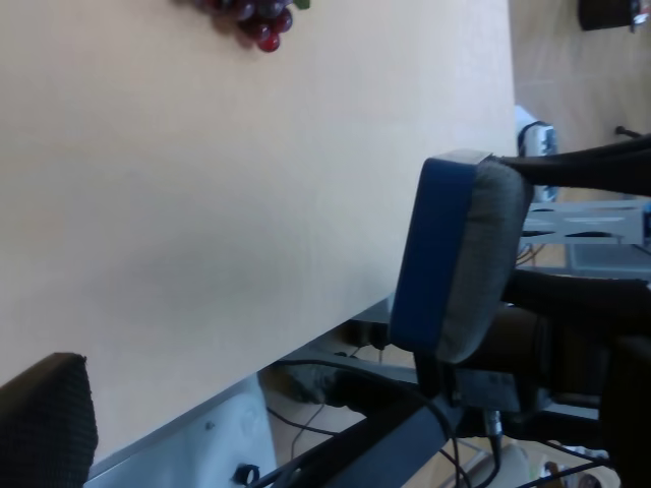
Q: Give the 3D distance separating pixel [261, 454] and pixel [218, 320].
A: ~0.346 meters
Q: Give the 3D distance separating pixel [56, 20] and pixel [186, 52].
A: ~0.090 meters
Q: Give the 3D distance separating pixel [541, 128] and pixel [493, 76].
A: ~0.613 meters
